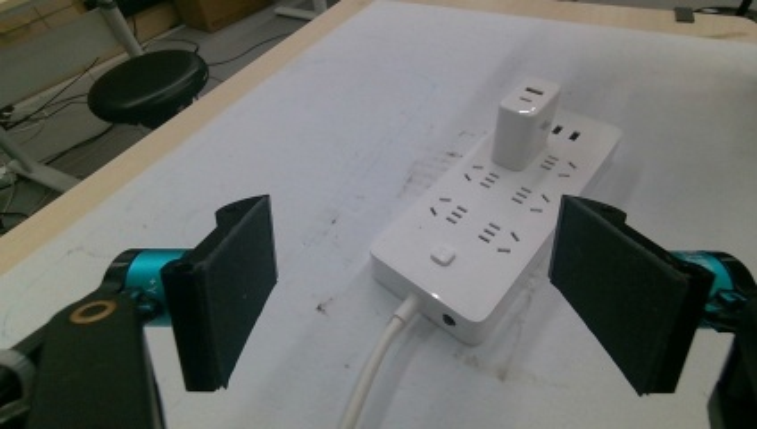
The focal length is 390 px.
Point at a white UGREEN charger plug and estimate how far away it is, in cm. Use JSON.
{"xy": [527, 111], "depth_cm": 25.6}
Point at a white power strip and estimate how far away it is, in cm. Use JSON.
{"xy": [452, 254], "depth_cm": 24.0}
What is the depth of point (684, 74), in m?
0.405
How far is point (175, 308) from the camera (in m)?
0.070
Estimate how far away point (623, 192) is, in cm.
30.3
